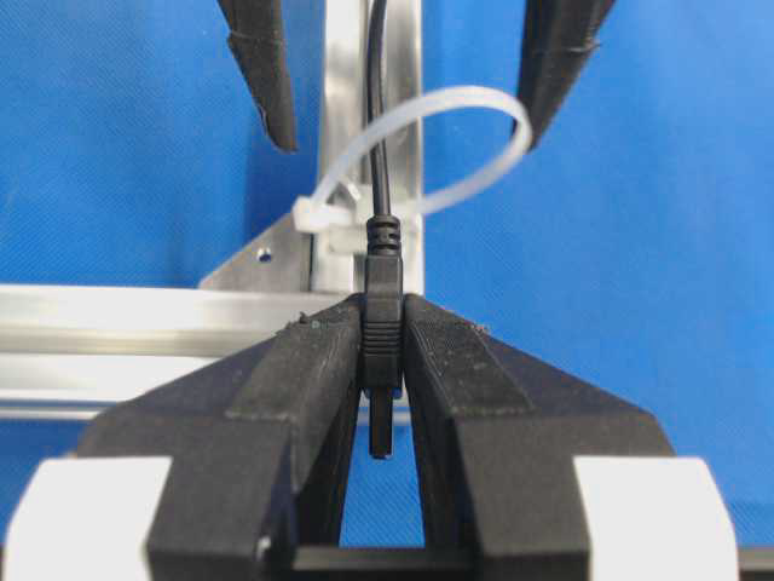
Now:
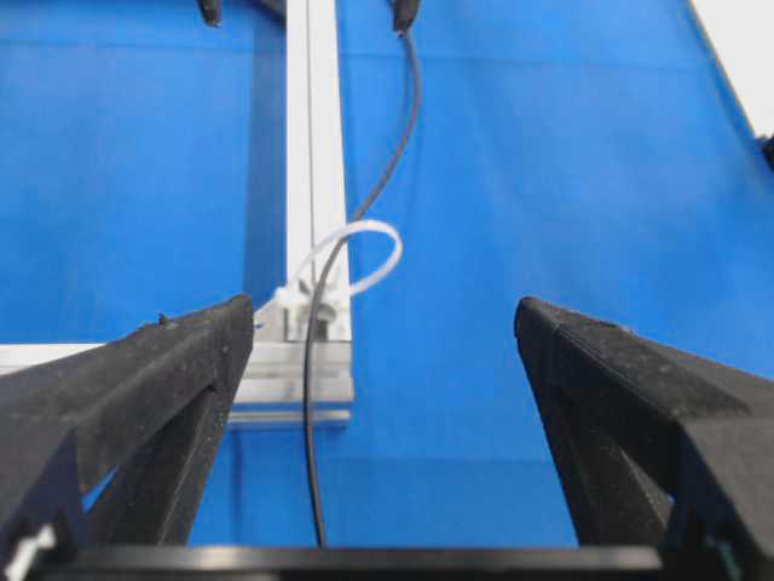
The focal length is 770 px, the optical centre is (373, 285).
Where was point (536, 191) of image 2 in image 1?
[723, 33]
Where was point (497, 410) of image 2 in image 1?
[654, 407]
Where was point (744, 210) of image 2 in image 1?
out of view
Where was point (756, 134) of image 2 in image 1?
out of view
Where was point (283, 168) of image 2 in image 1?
out of view
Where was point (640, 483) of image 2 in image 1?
on the gripper
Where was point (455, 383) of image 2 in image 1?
[586, 356]
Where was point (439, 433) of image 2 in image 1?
hidden
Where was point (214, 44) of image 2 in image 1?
out of view
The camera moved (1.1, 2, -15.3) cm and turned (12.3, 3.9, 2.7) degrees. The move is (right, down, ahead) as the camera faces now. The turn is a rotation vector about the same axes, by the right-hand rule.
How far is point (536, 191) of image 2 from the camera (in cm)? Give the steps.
In image 1: (723, 33)
Lens distortion: small
With the camera's turn undone = (723, 33) rotated by (-12.3, -3.9, -2.7) degrees = (640, 197)
Shift in x = 640 − 536 = 104 px
Pixels from centre = 640 − 373 = 267 px
Depth = (focal length × move right − pixels from centre × move ahead) ÷ shift = (770 × 1.1 − 267 × (-15.3)) ÷ 104 = (847 − (-4085.1)) ÷ 104 = 4932.1 ÷ 104 = 47.4 cm
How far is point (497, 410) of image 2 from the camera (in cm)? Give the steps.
In image 1: (654, 407)
Lens distortion: small
With the camera's turn undone = (654, 407) rotated by (-12.3, -3.9, -2.7) degrees = (620, 567)
Shift in y = 567 − 410 = 157 px
Pixels from centre = 567 − 285 = 282 px
Depth = (focal length × move down − pixels from centre × move ahead) ÷ shift = (770 × 2 − 282 × (-15.3)) ÷ 157 = (1540 − (-4314.6)) ÷ 157 = 5854.6 ÷ 157 = 37.3 cm
